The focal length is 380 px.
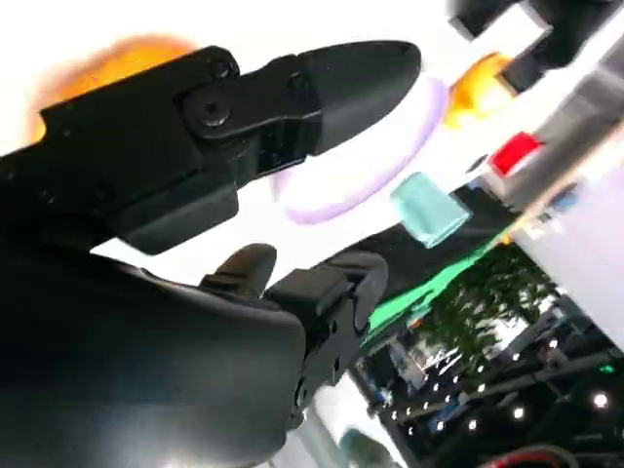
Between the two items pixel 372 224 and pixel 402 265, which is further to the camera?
pixel 402 265

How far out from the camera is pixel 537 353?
4.716 meters

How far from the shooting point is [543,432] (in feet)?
15.238

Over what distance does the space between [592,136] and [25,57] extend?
2102 mm

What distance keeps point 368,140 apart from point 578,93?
1808 mm

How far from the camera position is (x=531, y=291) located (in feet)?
12.759

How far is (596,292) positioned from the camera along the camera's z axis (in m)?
2.161

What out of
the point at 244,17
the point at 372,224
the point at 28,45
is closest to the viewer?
the point at 28,45

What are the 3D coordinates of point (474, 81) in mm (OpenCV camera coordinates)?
(170, -164, 399)

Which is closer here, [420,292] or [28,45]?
[28,45]

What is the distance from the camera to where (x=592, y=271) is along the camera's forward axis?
6.957 ft

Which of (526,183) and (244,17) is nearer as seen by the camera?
(244,17)

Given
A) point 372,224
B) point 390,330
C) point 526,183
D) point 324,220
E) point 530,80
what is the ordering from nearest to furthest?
1. point 530,80
2. point 324,220
3. point 372,224
4. point 390,330
5. point 526,183

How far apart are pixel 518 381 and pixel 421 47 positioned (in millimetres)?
5532

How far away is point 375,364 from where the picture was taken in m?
3.415

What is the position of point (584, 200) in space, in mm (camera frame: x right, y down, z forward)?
(1421, -192, 1978)

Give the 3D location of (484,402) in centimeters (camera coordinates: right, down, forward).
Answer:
(224.9, 217.2, 497.4)

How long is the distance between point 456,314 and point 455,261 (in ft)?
11.339

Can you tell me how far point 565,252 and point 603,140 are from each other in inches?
30.33

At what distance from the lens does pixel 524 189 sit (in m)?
1.958

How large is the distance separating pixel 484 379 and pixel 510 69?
18.246ft

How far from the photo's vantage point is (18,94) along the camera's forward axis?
16.7cm

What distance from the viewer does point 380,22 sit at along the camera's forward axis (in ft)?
0.876
